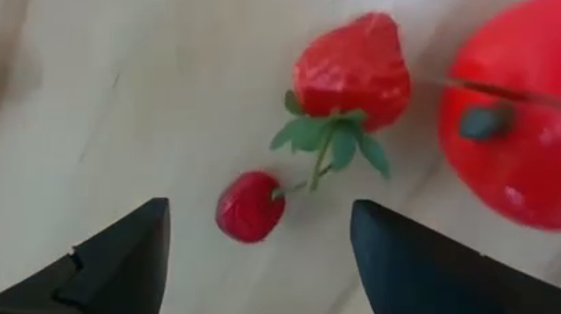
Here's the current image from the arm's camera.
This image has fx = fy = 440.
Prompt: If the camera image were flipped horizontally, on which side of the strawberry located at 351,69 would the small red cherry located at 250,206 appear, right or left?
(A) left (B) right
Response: B

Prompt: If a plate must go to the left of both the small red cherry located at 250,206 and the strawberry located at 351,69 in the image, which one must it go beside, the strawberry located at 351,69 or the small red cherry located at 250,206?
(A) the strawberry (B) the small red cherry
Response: B

